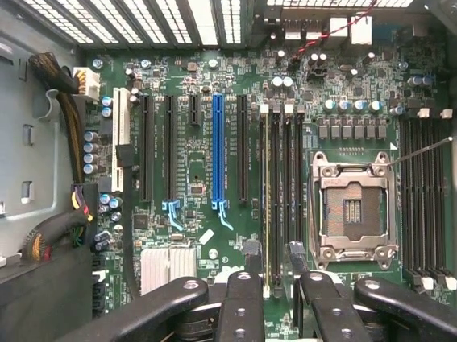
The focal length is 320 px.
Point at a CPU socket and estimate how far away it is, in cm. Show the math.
Location: (353, 209)
Opposite edges: (353, 163), (353, 260)
Apparent size = 260 - 163 = 97 px
Real size ≈ 8.4 cm
Distance from the camera = focal length * real size / apparent size = 320 * 8.4 / 97 = 27.7 cm
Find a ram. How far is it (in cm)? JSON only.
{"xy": [266, 198], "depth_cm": 27.4}
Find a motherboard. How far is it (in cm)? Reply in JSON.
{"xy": [194, 158], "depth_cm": 27.7}
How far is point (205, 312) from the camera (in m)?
0.09
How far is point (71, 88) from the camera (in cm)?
22.6
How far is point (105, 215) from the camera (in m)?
0.27
